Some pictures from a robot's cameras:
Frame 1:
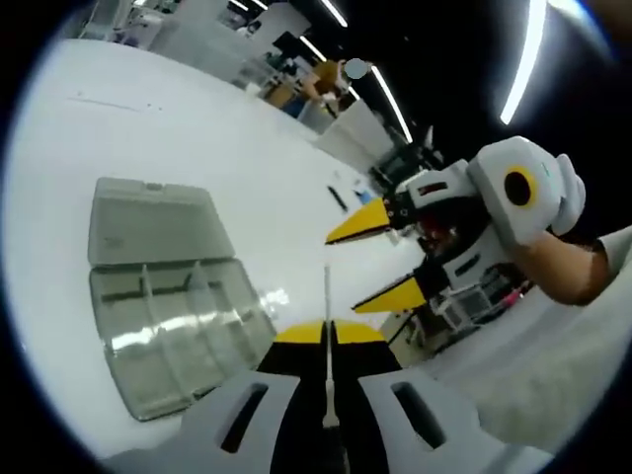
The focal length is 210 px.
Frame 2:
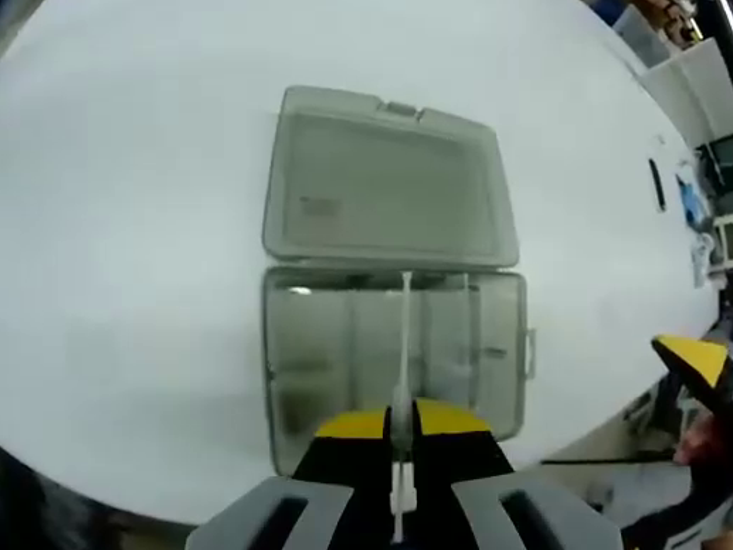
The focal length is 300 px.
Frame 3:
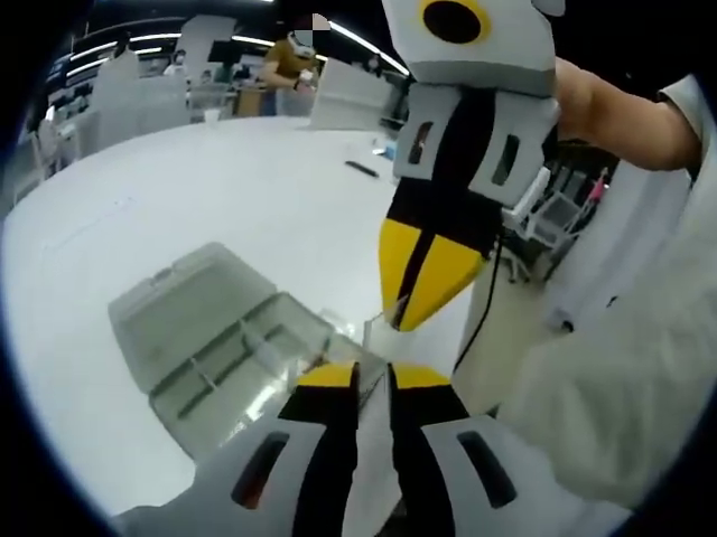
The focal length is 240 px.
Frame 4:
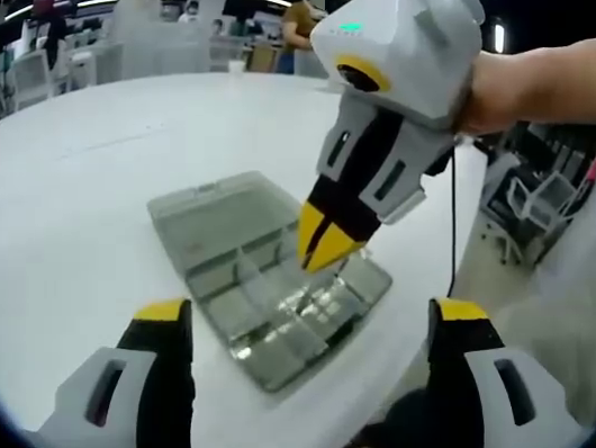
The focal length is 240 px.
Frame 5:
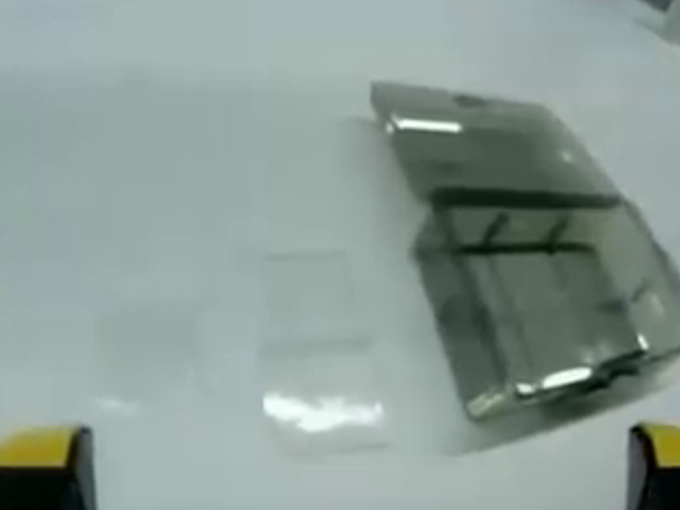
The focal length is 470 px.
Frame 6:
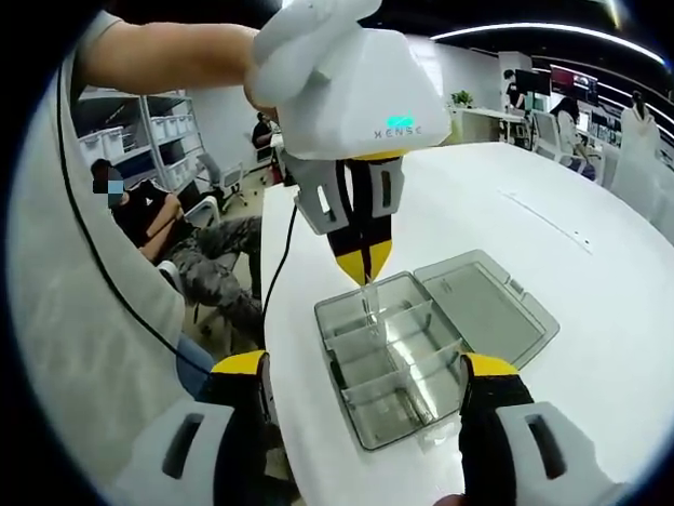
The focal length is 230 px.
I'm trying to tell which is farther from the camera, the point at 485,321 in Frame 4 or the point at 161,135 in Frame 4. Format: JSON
{"value": "point at 161,135 in Frame 4"}
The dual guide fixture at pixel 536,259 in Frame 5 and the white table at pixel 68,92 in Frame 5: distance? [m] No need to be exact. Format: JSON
{"value_m": 0.35}
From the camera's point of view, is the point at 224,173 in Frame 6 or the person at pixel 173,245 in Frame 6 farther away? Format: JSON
{"value": "point at 224,173 in Frame 6"}
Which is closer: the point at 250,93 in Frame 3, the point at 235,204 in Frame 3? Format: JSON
{"value": "point at 235,204 in Frame 3"}
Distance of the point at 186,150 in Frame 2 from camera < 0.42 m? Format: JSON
{"value": true}
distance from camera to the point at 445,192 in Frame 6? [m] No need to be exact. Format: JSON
{"value_m": 0.49}
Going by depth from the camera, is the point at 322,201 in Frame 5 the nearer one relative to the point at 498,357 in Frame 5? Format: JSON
{"value": false}
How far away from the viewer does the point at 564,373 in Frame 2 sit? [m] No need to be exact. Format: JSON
{"value_m": 0.25}
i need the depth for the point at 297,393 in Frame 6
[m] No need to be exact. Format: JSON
{"value_m": 0.21}
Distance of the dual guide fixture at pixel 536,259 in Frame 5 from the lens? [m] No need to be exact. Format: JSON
{"value_m": 0.29}
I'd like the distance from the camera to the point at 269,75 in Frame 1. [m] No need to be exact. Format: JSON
{"value_m": 2.16}
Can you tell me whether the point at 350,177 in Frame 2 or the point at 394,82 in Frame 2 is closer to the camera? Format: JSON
{"value": "point at 350,177 in Frame 2"}
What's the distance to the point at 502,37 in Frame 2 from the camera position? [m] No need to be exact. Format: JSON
{"value_m": 0.28}
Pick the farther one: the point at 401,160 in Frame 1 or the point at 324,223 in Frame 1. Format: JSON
{"value": "point at 401,160 in Frame 1"}
